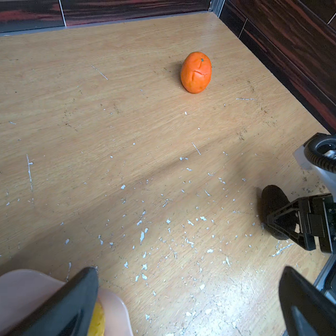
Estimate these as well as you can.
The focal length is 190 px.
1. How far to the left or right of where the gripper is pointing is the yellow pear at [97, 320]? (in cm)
Around 7.5 cm left.
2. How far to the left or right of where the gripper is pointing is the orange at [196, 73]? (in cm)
Around 3.5 cm right.
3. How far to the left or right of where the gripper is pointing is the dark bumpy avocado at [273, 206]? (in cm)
Around 16.4 cm right.
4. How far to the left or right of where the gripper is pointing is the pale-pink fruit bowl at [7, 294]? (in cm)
Around 16.3 cm left.
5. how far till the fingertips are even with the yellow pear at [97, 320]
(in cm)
About 3.1 cm along the axis.
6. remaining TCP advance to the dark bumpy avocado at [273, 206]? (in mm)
205 mm along the approach axis.
